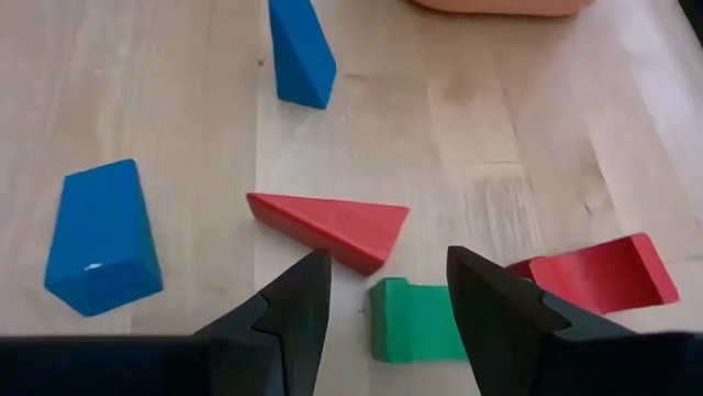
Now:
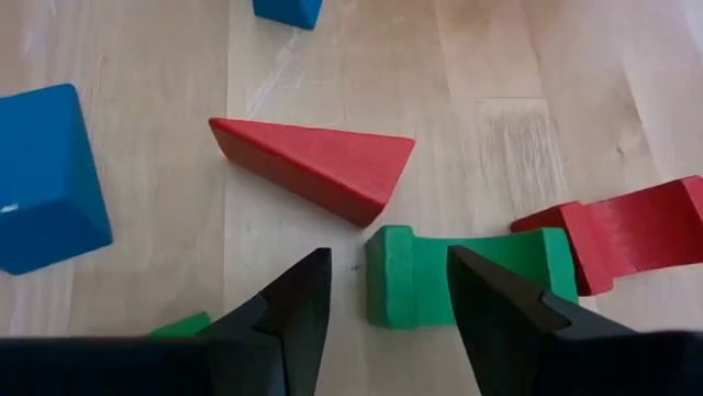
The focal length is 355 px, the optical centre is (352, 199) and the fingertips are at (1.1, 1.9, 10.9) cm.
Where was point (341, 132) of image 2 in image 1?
[350, 202]
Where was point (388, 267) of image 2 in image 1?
[388, 312]
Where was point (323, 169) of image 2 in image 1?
[336, 233]
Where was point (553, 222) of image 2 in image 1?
[524, 274]
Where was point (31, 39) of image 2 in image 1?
[102, 122]
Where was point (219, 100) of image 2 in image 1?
[249, 169]
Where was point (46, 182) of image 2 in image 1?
[118, 244]
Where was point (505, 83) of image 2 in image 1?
[487, 149]
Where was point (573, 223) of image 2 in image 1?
[540, 275]
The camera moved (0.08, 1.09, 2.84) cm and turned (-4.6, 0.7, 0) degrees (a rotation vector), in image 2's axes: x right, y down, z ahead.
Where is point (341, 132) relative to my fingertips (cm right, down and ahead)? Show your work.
In image 1: (350, 202)
Lens distortion: small
Corrected for the turn = (350, 202) rotated by (4.6, -0.7, 0) degrees = (346, 173)
Parallax in y = 173 - 132 = 41 px
Pixels from centre = 173 - 199 = -26 px
Depth = (focal length · move down - pixels from centre · move ahead) / parallax = (355 · 1.09 - (-26) · 2.84) / 41 = (386.95 - (-73.84)) / 41 = 460.79 / 41 = 11.2 cm
Right of the camera = (x - centre x) · depth / focal length = (341 - 352) · 11.2 / 355 = -0.3 cm
Down from the camera = (y - centre y) · depth / focal length = (132 - 199) · 11.2 / 355 = -2.1 cm
Offset = (right, down, depth) - fingertips = (-0.3, -2.1, 11.2) - (1.1, 1.9, 10.9) = (-1.4, -4.0, 0.3) cm
Between the fingers? no
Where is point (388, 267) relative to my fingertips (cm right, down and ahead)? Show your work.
In image 1: (388, 312)
Lens distortion: small
Corrected for the turn = (388, 312) rotated by (4.6, -0.7, 0) degrees = (383, 281)
Parallax in y = 281 - 267 = 14 px
Pixels from centre = 281 - 199 = 82 px
Depth = (focal length · move down - pixels from centre · move ahead) / parallax = (355 · 1.09 - 82 · 2.84) / 14 = (386.95 - 232.88) / 14 = 154.07 / 14 = 11.0 cm
Right of the camera = (x - centre x) · depth / focal length = (388 - 352) · 11.0 / 355 = 1.1 cm
Down from the camera = (y - centre y) · depth / focal length = (267 - 199) · 11.0 / 355 = 2.1 cm
Offset = (right, down, depth) - fingertips = (1.1, 2.1, 11.0) - (1.1, 1.9, 10.9) = (0.0, 0.2, 0.1) cm
Between the fingers? yes
